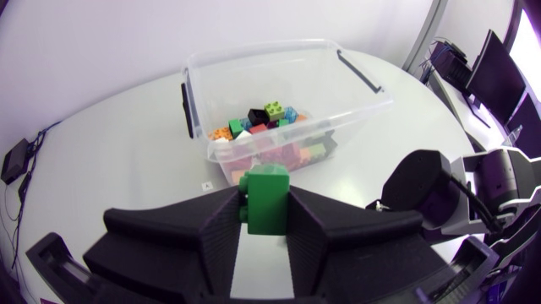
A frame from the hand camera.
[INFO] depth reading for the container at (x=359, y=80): 29.5 cm
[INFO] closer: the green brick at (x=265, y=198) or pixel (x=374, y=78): The green brick at (x=265, y=198)
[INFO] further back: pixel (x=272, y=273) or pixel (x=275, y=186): Pixel (x=272, y=273)
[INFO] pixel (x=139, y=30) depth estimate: 36.5 cm
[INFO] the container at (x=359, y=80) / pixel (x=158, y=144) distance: 41.3 cm
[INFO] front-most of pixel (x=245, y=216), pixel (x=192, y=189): Pixel (x=245, y=216)
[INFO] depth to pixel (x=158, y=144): 36.3 cm
